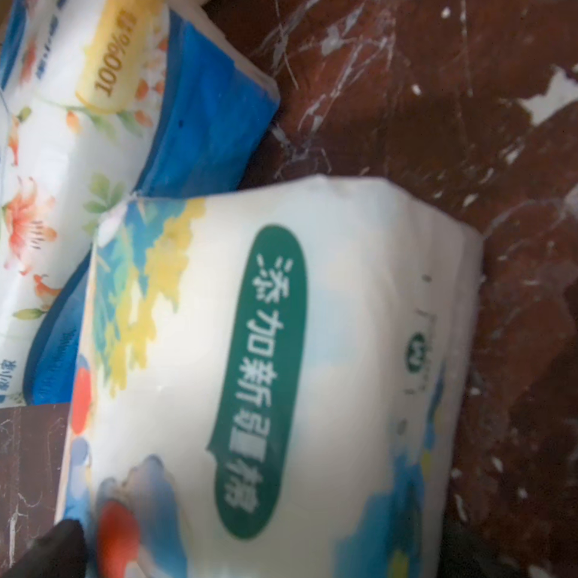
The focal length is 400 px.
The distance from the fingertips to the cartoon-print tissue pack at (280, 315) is 54 mm.
